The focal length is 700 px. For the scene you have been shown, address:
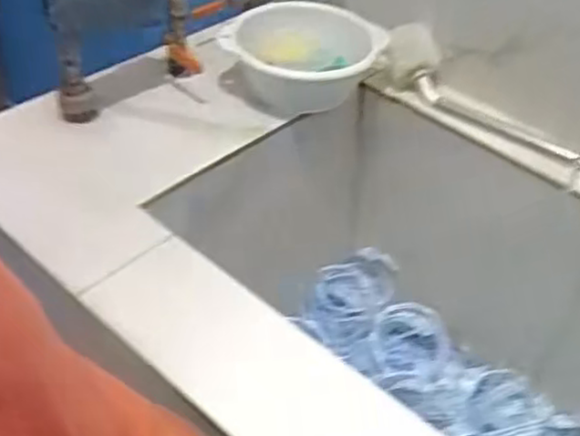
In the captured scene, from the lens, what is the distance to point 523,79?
40.73 inches

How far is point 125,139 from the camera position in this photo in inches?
37.02

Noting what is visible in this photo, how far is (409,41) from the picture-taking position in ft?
3.49

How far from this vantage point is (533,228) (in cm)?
104.5

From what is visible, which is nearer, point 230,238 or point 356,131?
point 230,238

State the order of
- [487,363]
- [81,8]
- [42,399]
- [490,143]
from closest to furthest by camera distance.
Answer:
1. [42,399]
2. [81,8]
3. [490,143]
4. [487,363]

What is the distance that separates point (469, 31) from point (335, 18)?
0.659 ft

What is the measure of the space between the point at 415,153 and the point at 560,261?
0.27m

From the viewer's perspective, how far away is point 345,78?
3.071ft

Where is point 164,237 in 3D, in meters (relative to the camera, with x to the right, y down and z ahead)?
(-0.141, 0.022, 0.796)

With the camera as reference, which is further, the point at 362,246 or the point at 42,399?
the point at 362,246

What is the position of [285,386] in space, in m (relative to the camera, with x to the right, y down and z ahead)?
(-0.004, 0.162, 0.674)

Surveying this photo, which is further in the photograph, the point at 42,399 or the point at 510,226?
the point at 510,226

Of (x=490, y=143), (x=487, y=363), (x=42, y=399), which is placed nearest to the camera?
(x=42, y=399)

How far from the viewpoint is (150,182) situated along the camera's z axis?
2.829 feet

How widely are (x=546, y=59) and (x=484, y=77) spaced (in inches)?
3.62

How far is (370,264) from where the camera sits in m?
1.22

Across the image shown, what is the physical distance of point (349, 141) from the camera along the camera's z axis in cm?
112.6

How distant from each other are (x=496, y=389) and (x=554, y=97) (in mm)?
455

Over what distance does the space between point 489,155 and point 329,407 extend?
0.51m

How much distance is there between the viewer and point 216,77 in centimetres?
103.2

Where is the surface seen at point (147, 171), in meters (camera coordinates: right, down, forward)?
(-0.176, -0.057, 0.876)

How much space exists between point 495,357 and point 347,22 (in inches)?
22.92
